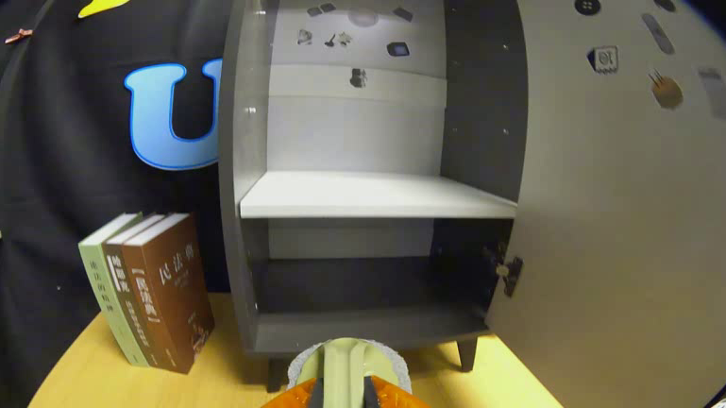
### Tell me if the grey cabinet seen at (344, 329) is nearer to the camera than 200 mm. True or false?
False

### Tell me if pixel (513, 251) is nearer to the camera than 200 mm. True or false?
False

### Tell me if pixel (263, 159) is nearer to the camera than 700 mm. True or false?
True

### Tell me if pixel (383, 181) is nearer to the camera than 200 mm. True or false?
False

### Tell me if pixel (120, 246) is nearer to the camera than 500 mm. True or false?
True

### Tell me if pixel (161, 282) is nearer to the camera than 200 mm. True or false?
False

### Which is farther away in this picture, pixel (261, 258) or pixel (447, 97)?
Pixel (447, 97)

